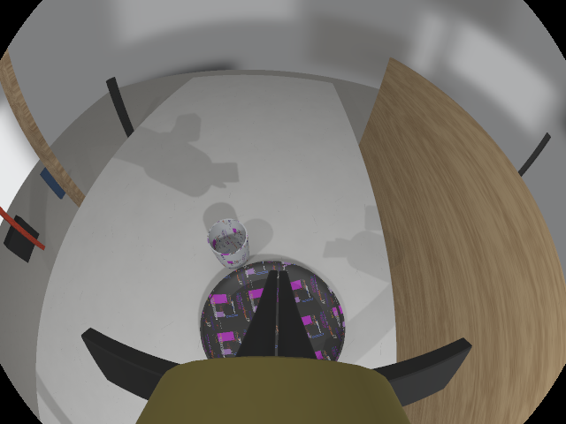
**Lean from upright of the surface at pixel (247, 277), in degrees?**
62

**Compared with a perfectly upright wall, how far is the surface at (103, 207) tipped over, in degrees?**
90

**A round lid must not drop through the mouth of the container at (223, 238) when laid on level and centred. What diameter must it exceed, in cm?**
5.4

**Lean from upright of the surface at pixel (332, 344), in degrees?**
58

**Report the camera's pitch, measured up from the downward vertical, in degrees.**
35

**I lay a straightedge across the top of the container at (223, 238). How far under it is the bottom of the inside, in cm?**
5.8

